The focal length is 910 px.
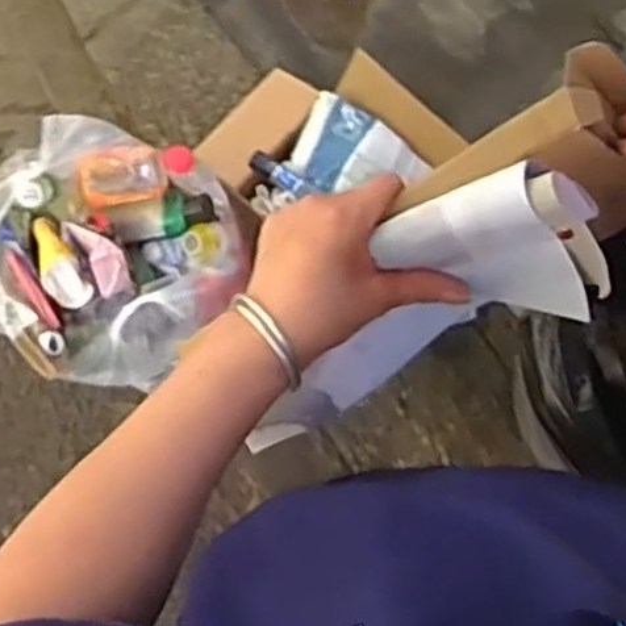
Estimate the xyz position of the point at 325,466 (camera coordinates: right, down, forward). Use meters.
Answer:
(0.020, 0.238, 1.439)

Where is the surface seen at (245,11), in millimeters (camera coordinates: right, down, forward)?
(-115, -511, 1526)

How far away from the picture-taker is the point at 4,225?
119.9cm

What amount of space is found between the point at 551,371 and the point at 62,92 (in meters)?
1.06

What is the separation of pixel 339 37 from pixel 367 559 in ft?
4.15

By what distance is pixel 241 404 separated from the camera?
48.2cm

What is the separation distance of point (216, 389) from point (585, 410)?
1.439ft

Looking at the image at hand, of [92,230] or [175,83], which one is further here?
[175,83]

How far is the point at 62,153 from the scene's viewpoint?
114.3cm

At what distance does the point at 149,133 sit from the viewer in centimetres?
151.0

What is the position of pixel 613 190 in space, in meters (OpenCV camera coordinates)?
(0.167, -0.068, 0.495)

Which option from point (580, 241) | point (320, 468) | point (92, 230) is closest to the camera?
point (580, 241)

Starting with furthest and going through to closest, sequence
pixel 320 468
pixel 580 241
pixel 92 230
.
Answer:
pixel 320 468, pixel 92 230, pixel 580 241

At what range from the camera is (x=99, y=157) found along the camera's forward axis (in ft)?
3.80

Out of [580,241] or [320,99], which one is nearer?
[580,241]

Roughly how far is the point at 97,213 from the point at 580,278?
33.07 inches

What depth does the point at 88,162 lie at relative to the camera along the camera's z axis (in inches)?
45.55

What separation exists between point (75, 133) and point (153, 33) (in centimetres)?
42.1

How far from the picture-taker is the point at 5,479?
1447 mm

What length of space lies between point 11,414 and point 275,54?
716 millimetres

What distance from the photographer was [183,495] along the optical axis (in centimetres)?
46.7

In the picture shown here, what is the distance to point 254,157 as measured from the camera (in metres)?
1.30

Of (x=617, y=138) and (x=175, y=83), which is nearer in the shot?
(x=617, y=138)
